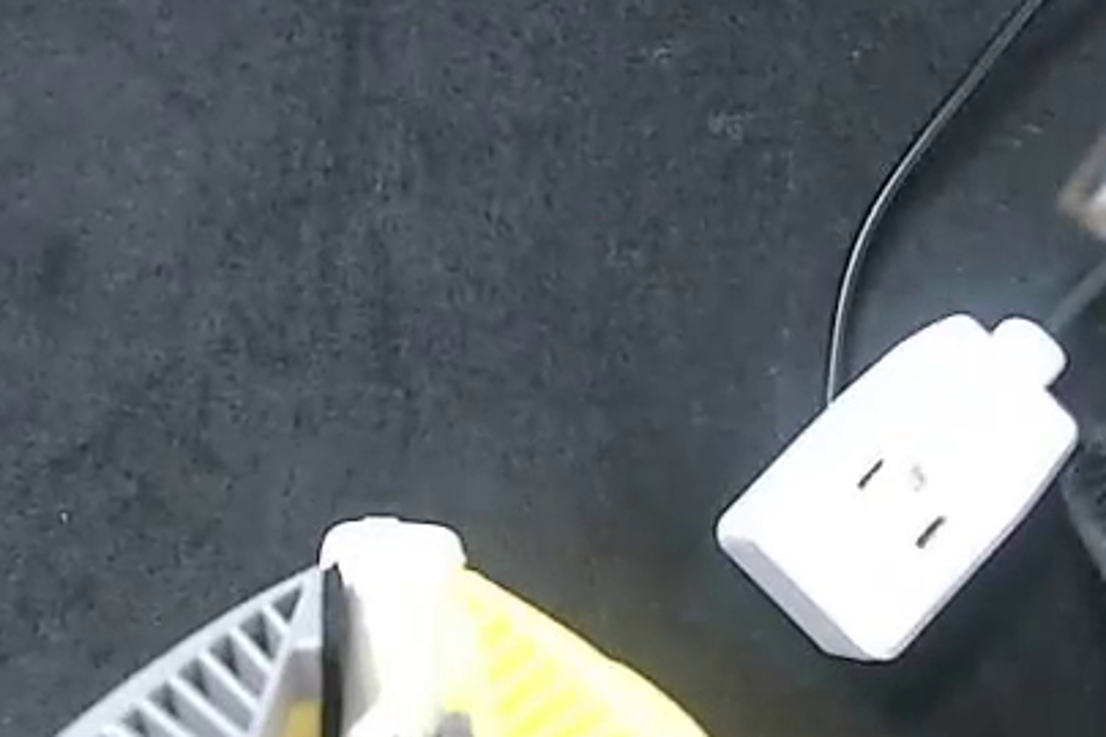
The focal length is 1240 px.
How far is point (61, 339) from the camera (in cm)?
22.8
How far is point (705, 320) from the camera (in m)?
0.22
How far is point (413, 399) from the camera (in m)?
0.22
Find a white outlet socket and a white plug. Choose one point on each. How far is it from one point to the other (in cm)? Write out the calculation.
White outlet socket: at (902, 519), depth ≈ 18.4 cm
White plug: at (383, 716), depth ≈ 12.6 cm
Offset across the image ≈ 7.7 cm
Depth offset = 18.4 - 12.6 = 5.8 cm
Total distance = √(offset across the image² + depth offset²) = √(7.7² + 5.8²) = 9.6 cm
